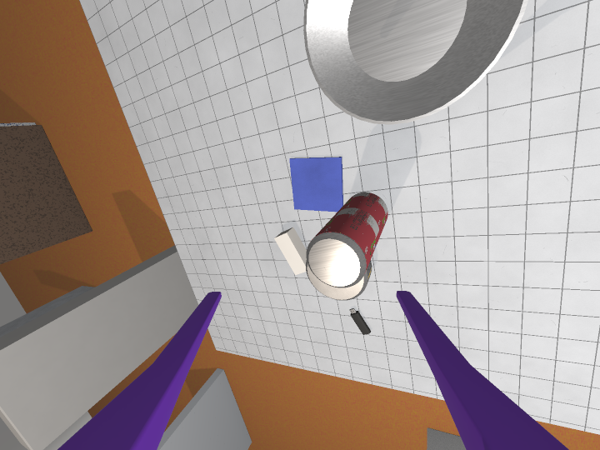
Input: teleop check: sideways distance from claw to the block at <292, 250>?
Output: left: 1.9 centimeters
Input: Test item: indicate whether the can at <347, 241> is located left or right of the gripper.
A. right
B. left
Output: A
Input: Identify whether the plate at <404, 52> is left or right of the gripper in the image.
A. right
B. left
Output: A
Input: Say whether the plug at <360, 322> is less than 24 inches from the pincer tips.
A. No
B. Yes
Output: B
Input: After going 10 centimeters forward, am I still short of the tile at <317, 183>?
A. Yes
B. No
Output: A
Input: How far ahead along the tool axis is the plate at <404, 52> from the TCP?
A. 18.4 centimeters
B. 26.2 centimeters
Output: A
